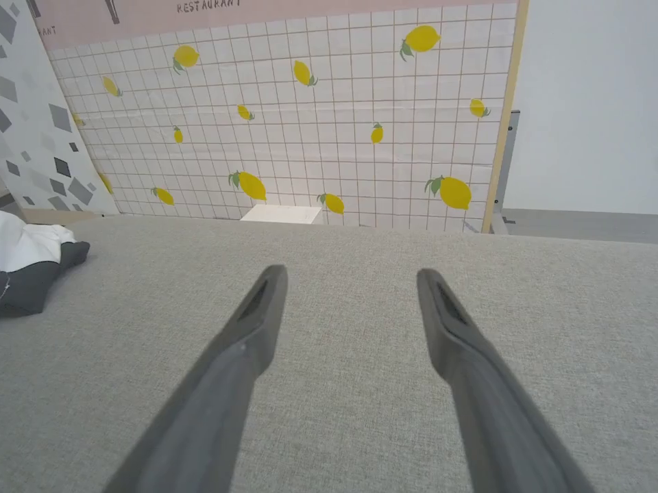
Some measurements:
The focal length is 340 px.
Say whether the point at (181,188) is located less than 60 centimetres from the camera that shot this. no
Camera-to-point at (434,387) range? about 23 centimetres
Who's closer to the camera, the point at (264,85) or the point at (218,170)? the point at (264,85)
